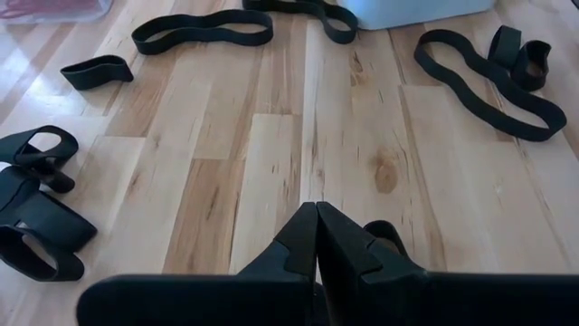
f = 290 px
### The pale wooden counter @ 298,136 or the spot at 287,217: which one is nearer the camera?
the spot at 287,217

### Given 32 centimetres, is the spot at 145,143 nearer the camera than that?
yes

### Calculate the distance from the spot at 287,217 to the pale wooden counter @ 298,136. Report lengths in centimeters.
7.3 centimetres

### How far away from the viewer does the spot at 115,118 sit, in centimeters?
25.9 centimetres

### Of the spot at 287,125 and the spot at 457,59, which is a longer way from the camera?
the spot at 457,59

